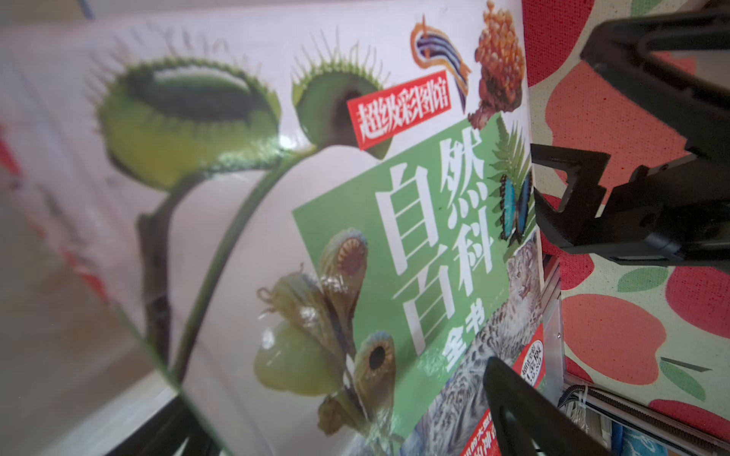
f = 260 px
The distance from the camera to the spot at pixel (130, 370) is 9.7 centimeters.
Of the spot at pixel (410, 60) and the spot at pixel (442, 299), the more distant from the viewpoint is the spot at pixel (442, 299).
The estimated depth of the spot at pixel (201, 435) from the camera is 7.4 centimeters.
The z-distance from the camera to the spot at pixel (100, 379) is 9.2 centimeters.
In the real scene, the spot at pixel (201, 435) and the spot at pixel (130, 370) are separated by 4.8 centimeters, point to point.
